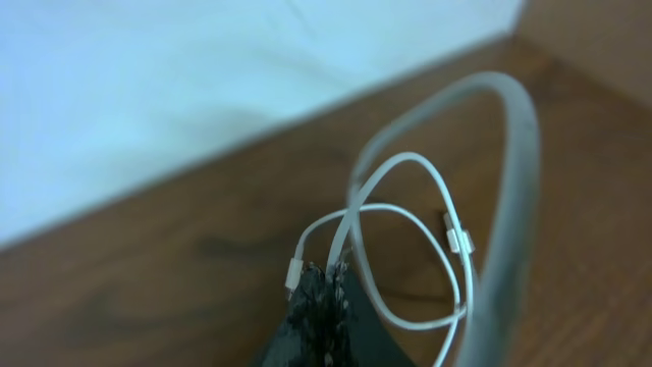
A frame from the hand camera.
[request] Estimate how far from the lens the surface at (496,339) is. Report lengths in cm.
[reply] The z-distance from the camera to the surface at (496,339) is 18.0 cm.
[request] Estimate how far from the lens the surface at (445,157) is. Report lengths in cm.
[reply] The z-distance from the camera to the surface at (445,157) is 26.4 cm.
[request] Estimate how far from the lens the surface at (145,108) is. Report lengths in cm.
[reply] The z-distance from the camera to the surface at (145,108) is 20.5 cm.
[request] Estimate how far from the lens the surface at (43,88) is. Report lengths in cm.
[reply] The z-distance from the camera to the surface at (43,88) is 16.9 cm.
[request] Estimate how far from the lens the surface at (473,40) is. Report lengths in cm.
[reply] The z-distance from the camera to the surface at (473,40) is 35.1 cm.
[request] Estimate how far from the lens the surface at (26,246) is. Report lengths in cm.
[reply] The z-distance from the camera to the surface at (26,246) is 22.0 cm.
